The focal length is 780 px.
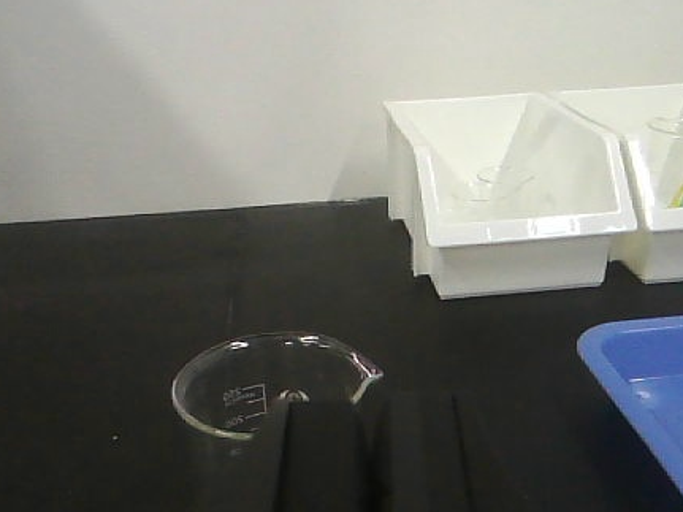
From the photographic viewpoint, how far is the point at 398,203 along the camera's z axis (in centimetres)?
74.4

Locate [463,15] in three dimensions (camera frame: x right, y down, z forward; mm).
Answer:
(120, -238, 771)

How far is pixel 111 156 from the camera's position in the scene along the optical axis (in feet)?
2.603

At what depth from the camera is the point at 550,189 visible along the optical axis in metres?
0.657

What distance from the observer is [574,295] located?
0.583 metres

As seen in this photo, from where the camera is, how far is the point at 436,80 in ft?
2.600

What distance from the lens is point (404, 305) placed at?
0.584m

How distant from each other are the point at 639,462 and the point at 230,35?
1.793 feet

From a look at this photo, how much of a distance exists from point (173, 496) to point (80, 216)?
0.478 m

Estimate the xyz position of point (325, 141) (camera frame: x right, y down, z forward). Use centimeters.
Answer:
(-1.7, -11.8, 80.6)

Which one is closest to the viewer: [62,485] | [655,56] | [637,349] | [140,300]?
[62,485]

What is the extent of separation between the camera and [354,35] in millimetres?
769

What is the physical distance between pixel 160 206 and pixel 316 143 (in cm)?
17.3

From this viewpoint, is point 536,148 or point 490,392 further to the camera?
point 536,148

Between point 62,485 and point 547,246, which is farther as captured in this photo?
point 547,246

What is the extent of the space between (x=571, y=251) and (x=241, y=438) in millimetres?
359

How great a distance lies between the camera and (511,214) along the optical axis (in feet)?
2.280

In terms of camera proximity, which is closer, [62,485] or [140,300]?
[62,485]

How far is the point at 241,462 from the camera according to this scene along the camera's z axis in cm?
9.7

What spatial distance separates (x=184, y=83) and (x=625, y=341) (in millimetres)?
499

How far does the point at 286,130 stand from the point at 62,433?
1.394 feet

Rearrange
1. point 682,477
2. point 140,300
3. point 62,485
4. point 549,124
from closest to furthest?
point 682,477
point 62,485
point 140,300
point 549,124

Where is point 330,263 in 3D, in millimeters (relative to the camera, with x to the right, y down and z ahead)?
(-10, 7, 664)
